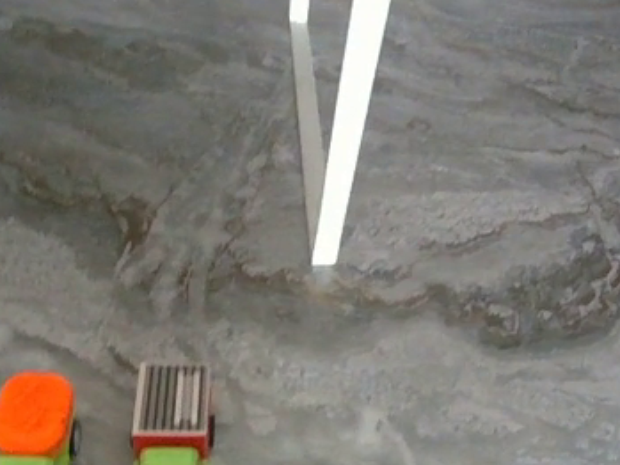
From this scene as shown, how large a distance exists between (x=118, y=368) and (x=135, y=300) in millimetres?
34

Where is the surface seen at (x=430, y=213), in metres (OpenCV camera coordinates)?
(0.065, -0.010, 0.372)

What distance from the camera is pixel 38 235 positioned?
338 mm

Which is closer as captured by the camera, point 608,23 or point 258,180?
point 258,180

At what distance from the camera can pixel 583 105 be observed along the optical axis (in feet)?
1.46

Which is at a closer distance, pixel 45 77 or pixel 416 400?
pixel 416 400

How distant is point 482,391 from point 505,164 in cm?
15.0

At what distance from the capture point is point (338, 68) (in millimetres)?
442

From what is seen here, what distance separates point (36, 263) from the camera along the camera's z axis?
1.075 ft

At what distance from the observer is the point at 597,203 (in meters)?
0.39

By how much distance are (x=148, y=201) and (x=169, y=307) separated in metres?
0.07

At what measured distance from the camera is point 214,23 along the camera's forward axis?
1.496 ft

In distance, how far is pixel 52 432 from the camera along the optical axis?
0.25m

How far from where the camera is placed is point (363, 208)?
14.53 inches

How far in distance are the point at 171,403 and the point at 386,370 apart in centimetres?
10.2

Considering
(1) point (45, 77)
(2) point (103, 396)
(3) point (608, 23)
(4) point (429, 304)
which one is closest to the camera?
(2) point (103, 396)

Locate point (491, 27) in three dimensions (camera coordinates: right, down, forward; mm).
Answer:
(130, -147, 490)

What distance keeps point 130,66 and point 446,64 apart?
202mm

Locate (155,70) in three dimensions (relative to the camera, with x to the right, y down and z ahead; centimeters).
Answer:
(-9.3, -9.9, 42.2)

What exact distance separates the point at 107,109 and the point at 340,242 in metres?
0.16

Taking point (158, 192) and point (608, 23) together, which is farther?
point (608, 23)

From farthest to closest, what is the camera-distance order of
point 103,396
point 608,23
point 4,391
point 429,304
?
point 608,23, point 429,304, point 103,396, point 4,391

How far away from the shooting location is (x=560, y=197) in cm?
39.0
